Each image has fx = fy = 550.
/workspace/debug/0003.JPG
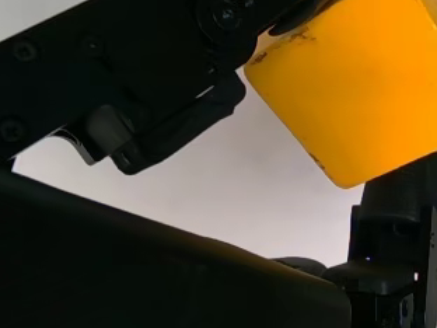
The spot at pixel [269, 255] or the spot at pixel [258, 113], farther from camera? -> spot at pixel [269, 255]
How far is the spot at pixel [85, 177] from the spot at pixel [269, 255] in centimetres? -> 14.3
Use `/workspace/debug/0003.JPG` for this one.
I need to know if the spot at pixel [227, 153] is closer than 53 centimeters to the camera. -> Yes
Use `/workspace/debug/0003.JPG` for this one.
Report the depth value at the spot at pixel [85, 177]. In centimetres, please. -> 33.4
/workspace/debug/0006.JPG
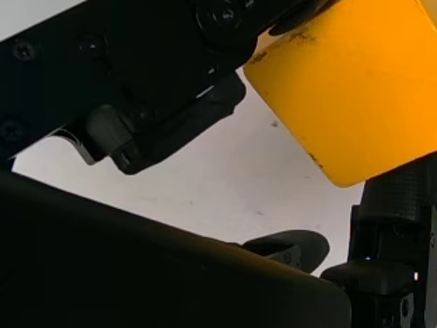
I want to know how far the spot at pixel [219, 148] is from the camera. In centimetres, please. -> 27.9
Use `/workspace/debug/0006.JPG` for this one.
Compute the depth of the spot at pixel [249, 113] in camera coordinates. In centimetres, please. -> 26.7
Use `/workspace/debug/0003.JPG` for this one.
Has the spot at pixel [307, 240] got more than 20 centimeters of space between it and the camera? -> Yes
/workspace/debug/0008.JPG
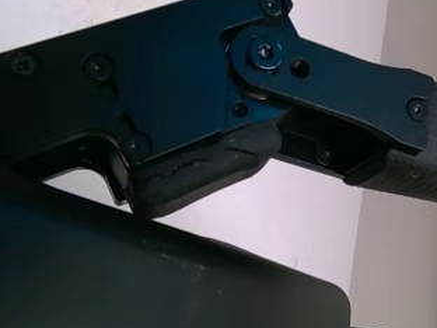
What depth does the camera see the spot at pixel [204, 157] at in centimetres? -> 8.8
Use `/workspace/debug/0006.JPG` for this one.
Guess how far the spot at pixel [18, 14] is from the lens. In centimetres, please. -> 24.2
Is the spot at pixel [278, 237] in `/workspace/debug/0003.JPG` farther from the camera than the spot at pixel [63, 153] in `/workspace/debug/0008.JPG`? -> Yes
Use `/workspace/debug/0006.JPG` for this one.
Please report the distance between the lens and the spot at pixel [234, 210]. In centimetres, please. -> 30.3
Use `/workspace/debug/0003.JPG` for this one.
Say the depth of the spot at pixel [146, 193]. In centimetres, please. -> 34.6
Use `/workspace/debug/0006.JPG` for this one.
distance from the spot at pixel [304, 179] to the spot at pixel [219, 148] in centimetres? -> 4.9
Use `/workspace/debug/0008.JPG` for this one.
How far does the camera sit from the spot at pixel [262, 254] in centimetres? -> 44.8
